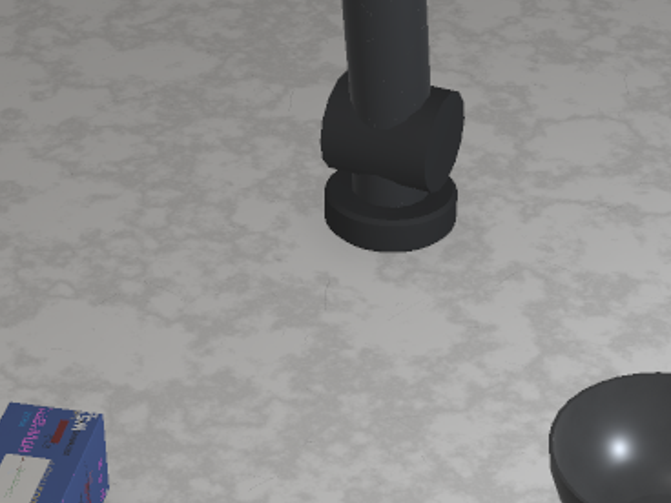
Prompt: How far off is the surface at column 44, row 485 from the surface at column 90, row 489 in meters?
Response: 0.06

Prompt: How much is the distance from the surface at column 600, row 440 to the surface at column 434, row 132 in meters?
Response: 0.34

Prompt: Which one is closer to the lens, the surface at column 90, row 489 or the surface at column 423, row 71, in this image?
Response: surface at column 90, row 489

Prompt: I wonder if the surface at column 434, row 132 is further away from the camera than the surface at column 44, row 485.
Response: yes

